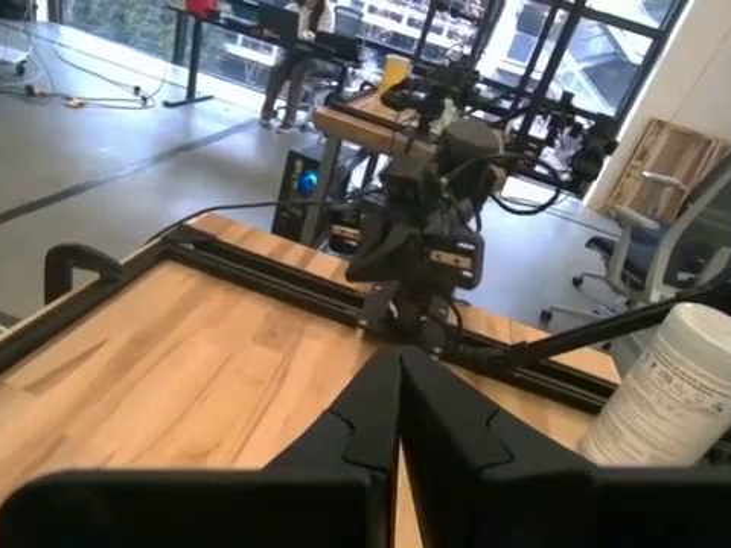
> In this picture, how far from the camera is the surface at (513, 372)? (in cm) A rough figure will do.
It's 70 centimeters away.
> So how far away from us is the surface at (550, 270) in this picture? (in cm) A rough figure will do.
Somewhere near 339 centimeters.
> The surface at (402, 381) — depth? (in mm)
The camera is 89 millimeters from the surface at (402, 381).
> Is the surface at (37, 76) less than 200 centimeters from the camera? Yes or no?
no
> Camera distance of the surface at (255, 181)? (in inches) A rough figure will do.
It's roughly 135 inches from the lens.
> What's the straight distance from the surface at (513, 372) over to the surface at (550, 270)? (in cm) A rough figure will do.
Around 290 centimeters, point to point.
